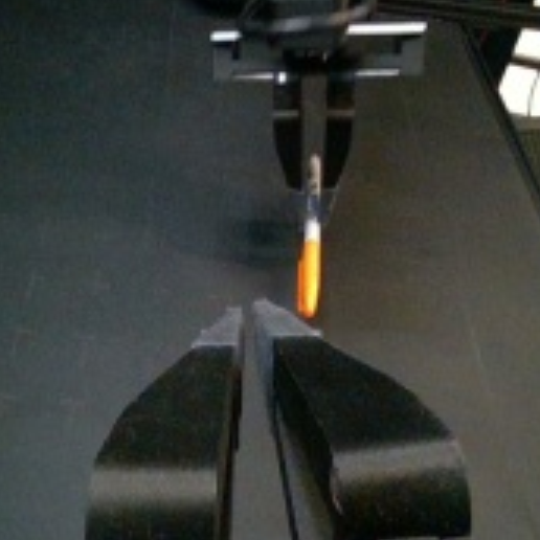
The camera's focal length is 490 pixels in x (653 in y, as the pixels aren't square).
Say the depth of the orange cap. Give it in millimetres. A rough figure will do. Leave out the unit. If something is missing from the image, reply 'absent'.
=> 375
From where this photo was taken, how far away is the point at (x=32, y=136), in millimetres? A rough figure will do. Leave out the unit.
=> 463
